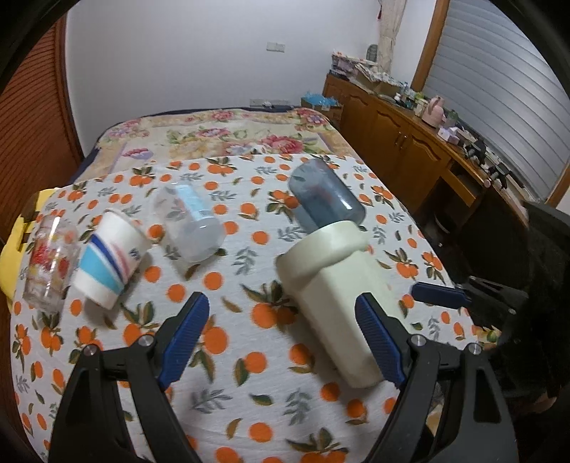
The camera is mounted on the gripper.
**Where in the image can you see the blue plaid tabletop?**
not in frame

**hey which is further back, pixel (359,187) or pixel (126,388)**
pixel (359,187)

**Relative to the camera, is pixel (211,156) nearer than the bed near (221,132)? (Y/N)**
Y

**Please verify whether the lens is less than 300 cm from pixel (165,100). (Y/N)**
Y

